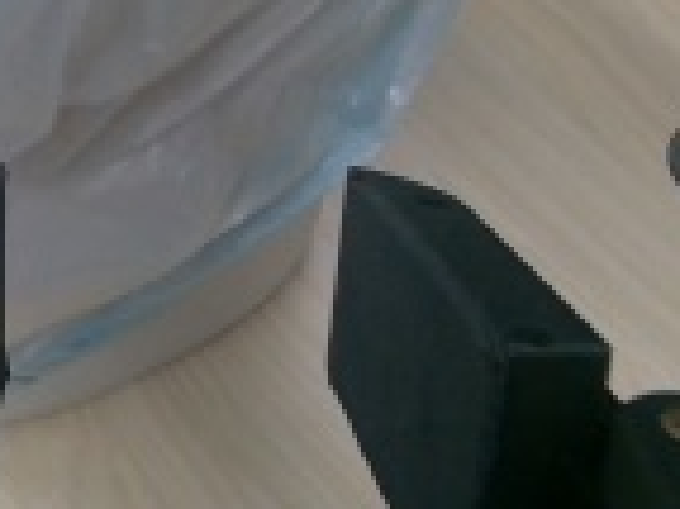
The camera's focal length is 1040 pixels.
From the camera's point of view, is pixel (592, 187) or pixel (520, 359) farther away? pixel (592, 187)
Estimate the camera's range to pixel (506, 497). 3.2 inches
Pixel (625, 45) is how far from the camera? 18.1 inches
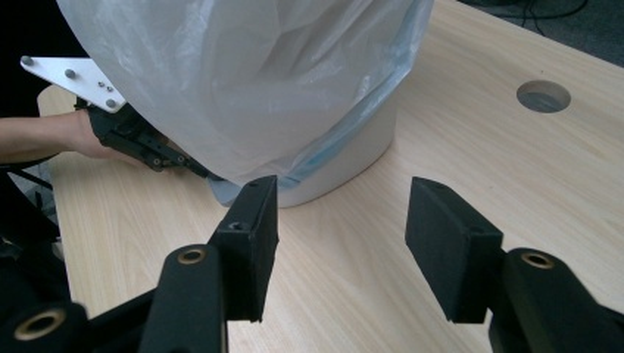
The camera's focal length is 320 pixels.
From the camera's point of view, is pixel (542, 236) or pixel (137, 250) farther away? pixel (137, 250)
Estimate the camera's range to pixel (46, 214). 51.4 inches
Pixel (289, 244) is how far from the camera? 11.9 inches
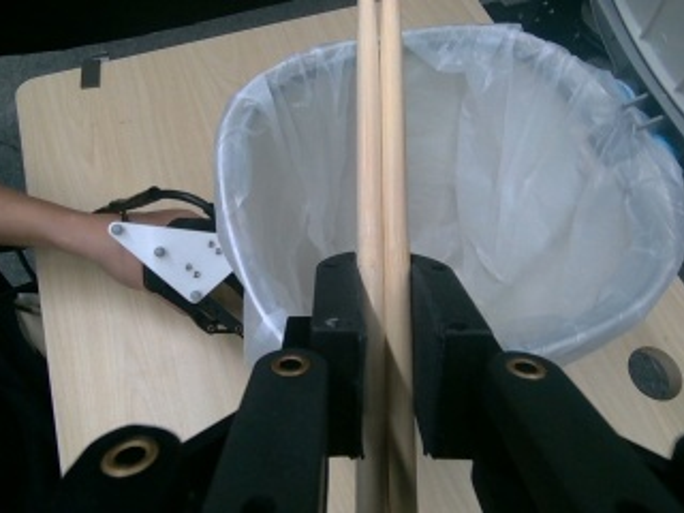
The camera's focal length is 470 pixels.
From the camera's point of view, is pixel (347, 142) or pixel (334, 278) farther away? pixel (347, 142)
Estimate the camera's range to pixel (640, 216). 8.7 inches
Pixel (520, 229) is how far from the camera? 12.1 inches
